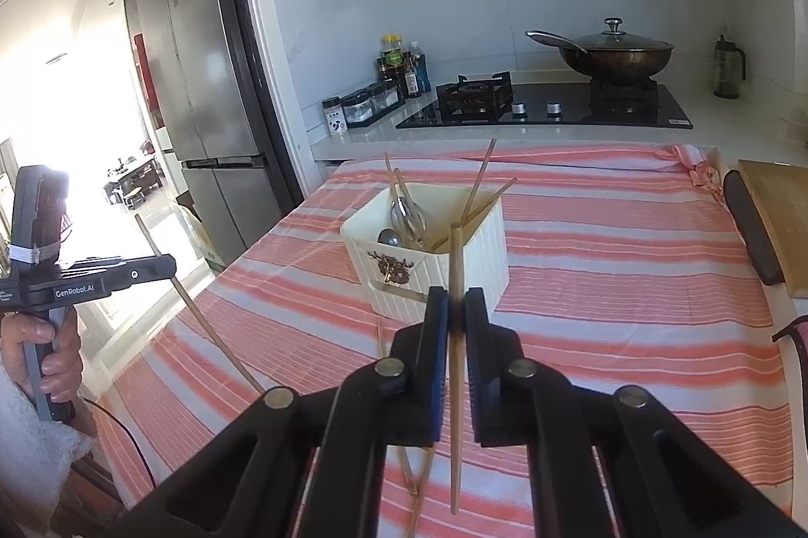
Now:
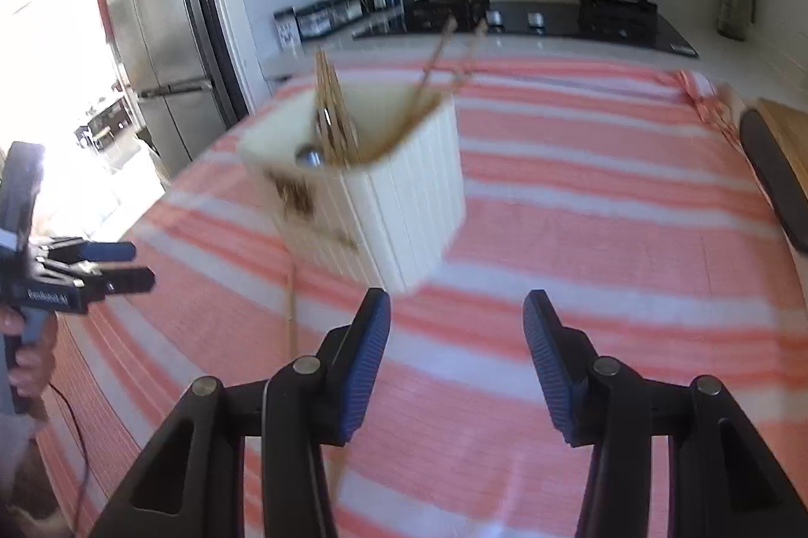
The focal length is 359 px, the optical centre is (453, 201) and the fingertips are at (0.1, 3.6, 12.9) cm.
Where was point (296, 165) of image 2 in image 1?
[387, 248]
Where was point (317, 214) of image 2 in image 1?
[408, 283]
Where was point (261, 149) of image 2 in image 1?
[357, 234]
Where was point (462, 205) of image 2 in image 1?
[507, 274]
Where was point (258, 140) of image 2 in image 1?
[354, 227]
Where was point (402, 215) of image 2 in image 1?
[469, 282]
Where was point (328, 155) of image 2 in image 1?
[404, 239]
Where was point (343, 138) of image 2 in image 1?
[415, 225]
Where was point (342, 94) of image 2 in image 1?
[408, 190]
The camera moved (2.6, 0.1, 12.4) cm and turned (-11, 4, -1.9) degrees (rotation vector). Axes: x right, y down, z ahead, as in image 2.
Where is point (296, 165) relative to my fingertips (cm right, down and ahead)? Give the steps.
Match in image 1: (387, 248)
Lens distortion: too large to triangulate
Depth by eye ~ 22.0 cm
Right of the camera ~ -10.3 cm
Down from the camera ~ -2.3 cm
Offset = (right, down, depth) - fingertips = (-10.3, -2.3, 22.0) - (0.1, 3.6, 12.9) = (-10.4, -5.9, 9.1) cm
Between the fingers? no
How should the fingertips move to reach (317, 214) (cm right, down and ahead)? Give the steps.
Match in image 1: (408, 283)
Lens distortion: too large to triangulate
Depth by eye ~ 24.5 cm
Right of the camera ~ -9.8 cm
Down from the camera ~ 1.0 cm
Offset = (right, down, depth) - fingertips = (-9.8, 1.0, 24.5) - (0.1, 3.6, 12.9) = (-9.9, -2.6, 11.6) cm
Between the fingers? no
